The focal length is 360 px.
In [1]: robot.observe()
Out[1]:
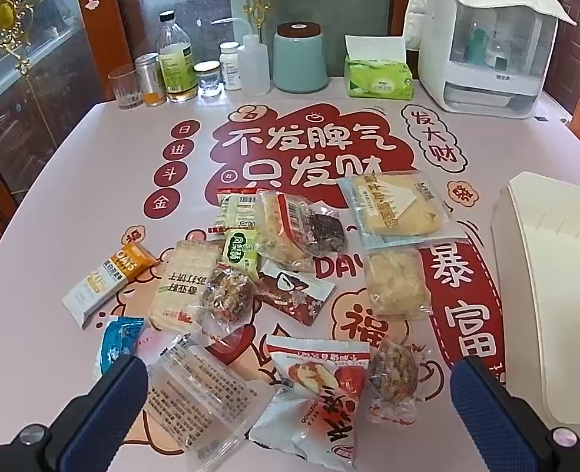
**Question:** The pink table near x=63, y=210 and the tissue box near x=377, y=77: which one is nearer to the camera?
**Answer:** pink table

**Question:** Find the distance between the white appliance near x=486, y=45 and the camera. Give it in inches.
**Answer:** 21.1

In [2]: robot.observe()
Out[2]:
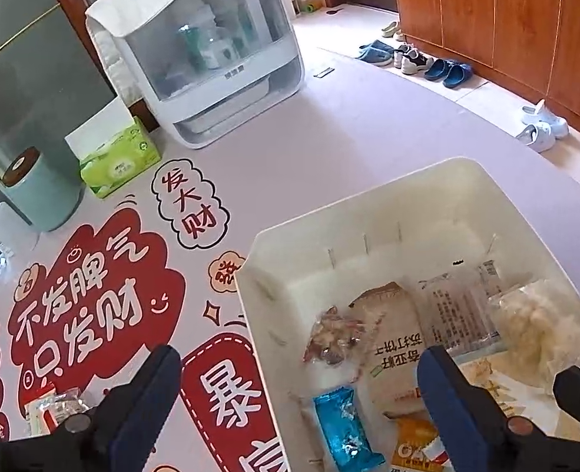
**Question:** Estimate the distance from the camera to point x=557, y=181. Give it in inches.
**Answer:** 14.2

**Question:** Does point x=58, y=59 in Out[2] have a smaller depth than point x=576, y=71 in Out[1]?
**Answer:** yes

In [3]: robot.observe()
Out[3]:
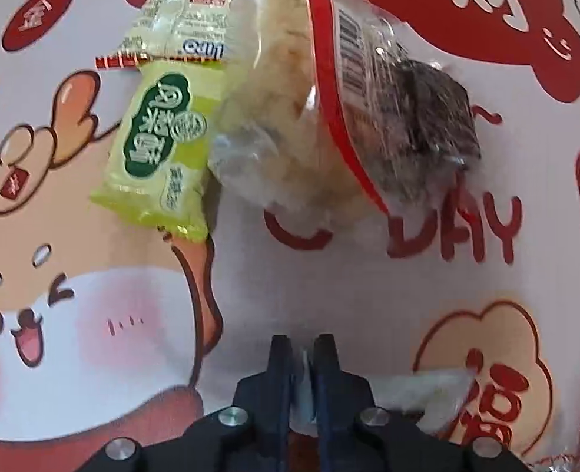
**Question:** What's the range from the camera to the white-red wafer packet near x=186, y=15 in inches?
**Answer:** 5.3

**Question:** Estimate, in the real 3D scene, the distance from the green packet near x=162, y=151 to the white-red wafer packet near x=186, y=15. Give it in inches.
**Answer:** 2.8

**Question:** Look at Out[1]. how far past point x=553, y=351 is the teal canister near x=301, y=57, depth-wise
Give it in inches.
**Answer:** 13.1

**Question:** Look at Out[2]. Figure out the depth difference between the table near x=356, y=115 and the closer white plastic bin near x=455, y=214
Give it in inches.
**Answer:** 6.3

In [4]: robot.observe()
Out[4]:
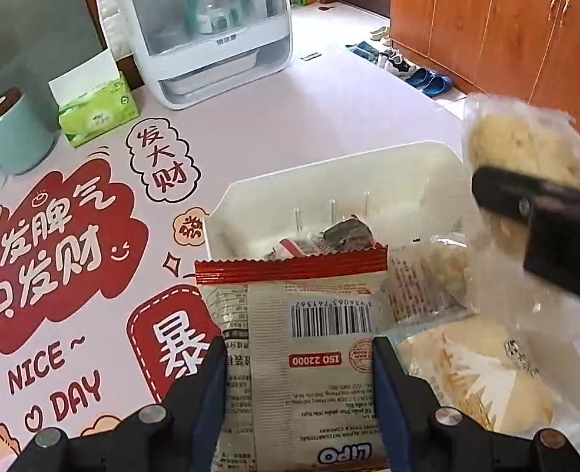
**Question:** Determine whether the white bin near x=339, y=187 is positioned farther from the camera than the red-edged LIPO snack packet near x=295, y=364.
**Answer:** yes

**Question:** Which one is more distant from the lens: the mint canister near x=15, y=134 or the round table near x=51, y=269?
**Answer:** mint canister

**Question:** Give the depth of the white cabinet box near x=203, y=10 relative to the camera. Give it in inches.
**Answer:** 17.7

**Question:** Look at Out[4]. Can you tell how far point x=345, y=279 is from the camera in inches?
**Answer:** 4.6

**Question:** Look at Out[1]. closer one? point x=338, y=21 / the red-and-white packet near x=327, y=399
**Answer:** red-and-white packet near x=327, y=399

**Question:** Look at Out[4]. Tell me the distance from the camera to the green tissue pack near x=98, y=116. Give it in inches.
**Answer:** 20.1

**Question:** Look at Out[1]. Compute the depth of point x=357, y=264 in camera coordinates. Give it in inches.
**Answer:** 16.0

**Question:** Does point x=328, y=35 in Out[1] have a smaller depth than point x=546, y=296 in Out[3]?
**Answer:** no

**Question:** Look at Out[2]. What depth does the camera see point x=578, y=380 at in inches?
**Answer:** 3.7

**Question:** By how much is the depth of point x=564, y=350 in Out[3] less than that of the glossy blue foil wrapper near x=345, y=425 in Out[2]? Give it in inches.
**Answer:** 5.1

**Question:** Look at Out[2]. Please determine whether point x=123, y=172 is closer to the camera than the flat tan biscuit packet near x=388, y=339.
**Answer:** no

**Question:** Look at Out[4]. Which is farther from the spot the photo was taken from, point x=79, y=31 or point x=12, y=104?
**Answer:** point x=79, y=31

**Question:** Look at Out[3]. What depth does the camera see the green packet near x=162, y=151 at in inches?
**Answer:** 4.7

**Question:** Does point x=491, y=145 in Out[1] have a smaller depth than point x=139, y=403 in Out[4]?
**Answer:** no

